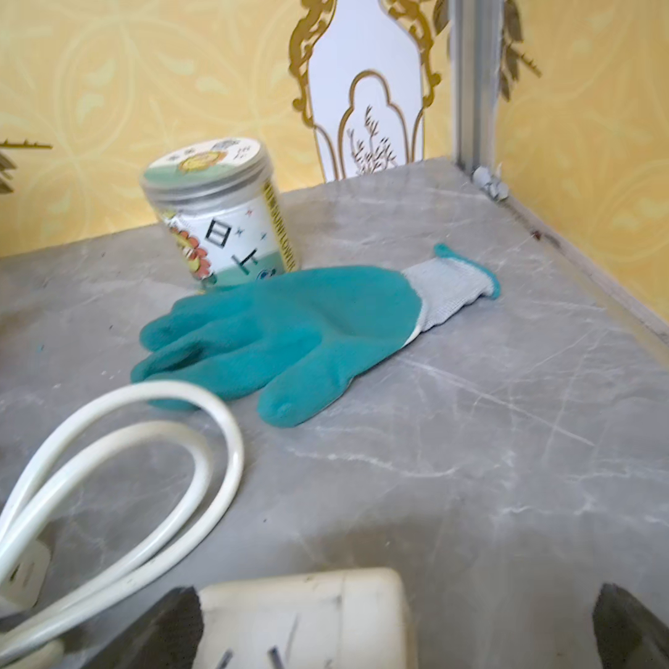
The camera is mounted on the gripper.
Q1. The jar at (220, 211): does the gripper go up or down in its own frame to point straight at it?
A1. up

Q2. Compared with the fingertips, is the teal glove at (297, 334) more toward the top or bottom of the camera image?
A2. top

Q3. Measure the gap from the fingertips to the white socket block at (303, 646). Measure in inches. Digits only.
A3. 1.0

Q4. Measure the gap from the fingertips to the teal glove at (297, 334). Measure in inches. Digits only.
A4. 7.0

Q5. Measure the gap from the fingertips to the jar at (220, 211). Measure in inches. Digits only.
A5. 9.7

